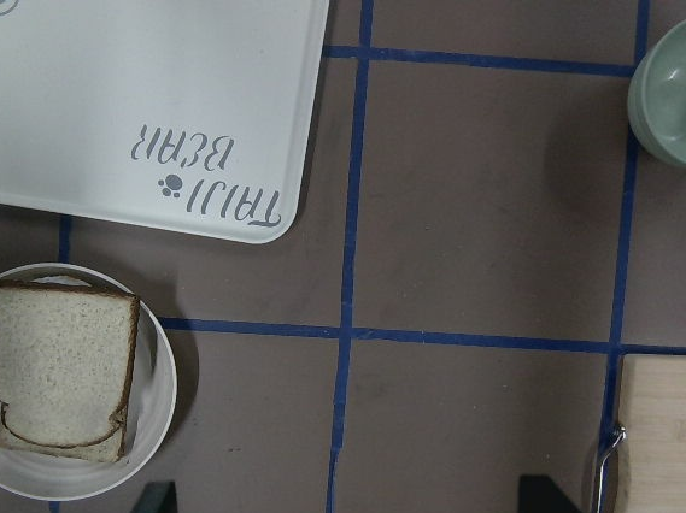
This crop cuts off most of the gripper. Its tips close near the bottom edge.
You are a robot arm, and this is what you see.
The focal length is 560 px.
In order to align with the bread at (65, 337), should the arm translate left or right? Answer: left
Robot self-check: advance 39 centimetres in gripper direction; still short of the bread at (65, 337)? Return a boolean. Answer: False
